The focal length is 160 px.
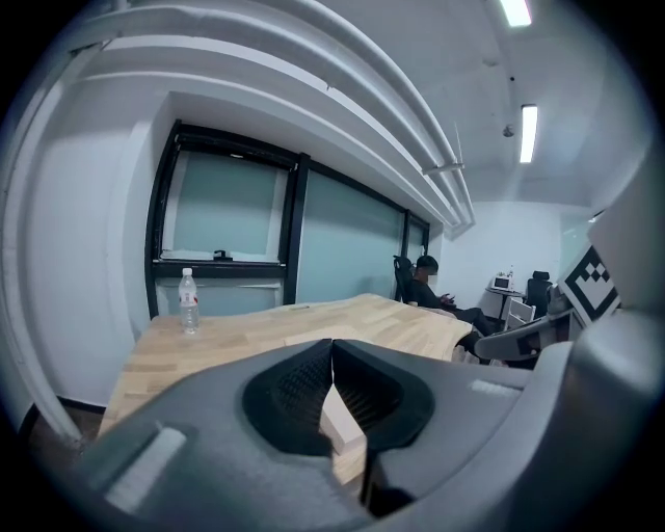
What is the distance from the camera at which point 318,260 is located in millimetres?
1364

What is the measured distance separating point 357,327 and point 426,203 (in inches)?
82.57

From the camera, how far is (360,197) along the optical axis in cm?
159.2

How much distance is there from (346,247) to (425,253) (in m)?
1.94

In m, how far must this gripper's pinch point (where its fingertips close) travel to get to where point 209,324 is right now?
0.66

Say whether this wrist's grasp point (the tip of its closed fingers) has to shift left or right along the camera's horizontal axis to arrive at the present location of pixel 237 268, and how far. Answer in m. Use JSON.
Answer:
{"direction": "left", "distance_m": 0.609}

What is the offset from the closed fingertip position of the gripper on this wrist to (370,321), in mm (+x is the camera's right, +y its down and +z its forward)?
(185, 232, 629)

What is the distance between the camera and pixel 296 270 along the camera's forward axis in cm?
113.6

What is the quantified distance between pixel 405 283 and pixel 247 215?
1471mm

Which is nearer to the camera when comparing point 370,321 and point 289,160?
point 370,321

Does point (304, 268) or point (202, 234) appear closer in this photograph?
point (202, 234)

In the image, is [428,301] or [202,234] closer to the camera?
[202,234]

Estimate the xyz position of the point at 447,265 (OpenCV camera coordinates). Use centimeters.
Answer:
(263.1, 3.5, 309.9)

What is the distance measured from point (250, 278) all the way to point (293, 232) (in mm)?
449

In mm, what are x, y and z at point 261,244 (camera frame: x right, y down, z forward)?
(-498, -137, 1061)

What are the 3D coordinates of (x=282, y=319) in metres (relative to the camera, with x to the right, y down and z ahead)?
(-0.221, 0.250, 0.667)

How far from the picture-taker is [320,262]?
1379mm

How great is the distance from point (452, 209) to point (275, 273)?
3.06 meters

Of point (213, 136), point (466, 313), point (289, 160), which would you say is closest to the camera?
point (213, 136)

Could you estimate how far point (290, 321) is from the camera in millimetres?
663

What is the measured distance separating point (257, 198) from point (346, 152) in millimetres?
722

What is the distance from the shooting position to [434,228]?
101.73 inches

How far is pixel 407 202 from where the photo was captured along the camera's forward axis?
5.946 feet

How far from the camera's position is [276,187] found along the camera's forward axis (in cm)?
106.9

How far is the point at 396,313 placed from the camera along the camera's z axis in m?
0.86

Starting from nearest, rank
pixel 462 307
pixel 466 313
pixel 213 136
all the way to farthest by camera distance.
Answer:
pixel 213 136 < pixel 466 313 < pixel 462 307

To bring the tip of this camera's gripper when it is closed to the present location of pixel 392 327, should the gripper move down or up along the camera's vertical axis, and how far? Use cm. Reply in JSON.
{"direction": "down", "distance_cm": 24.6}
